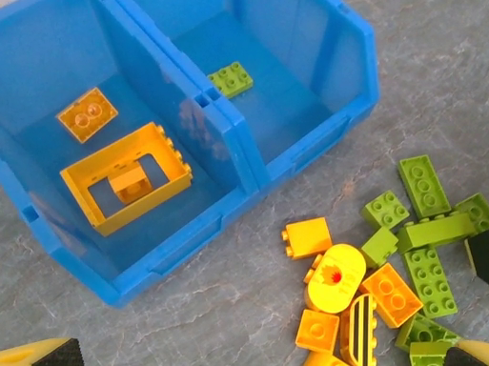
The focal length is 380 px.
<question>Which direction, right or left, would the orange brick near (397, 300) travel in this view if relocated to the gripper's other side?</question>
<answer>left</answer>
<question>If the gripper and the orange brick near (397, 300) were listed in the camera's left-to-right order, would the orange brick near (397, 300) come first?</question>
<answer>no</answer>
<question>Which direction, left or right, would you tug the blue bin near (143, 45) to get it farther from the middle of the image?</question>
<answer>left</answer>
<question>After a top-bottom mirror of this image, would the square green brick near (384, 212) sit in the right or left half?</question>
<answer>right</answer>
